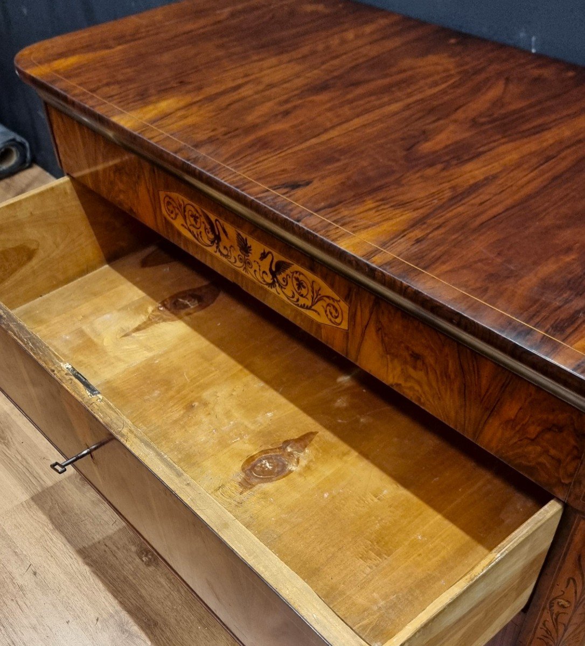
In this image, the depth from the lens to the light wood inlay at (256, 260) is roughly 150 cm.
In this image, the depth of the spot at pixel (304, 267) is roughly 142 cm.
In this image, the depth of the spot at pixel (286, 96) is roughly 157 cm.
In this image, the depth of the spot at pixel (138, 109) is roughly 155 cm.
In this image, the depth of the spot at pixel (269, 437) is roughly 156 cm.
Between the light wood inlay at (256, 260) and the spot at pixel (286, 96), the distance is 25 cm.
